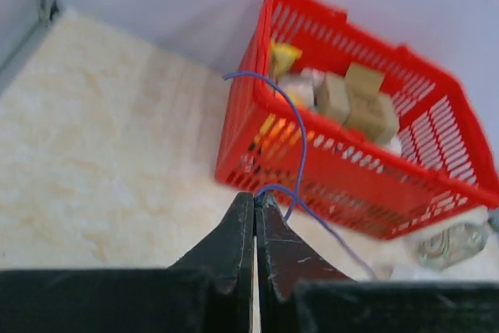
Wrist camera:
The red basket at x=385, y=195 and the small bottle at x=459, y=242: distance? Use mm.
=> 210 mm.
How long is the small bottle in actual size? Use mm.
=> 165 mm.
